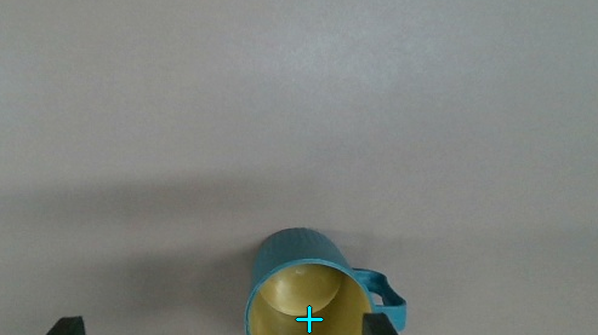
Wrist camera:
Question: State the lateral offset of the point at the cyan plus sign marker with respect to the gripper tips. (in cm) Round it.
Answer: 5 to the right

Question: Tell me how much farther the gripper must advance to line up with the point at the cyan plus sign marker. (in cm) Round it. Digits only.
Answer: 20

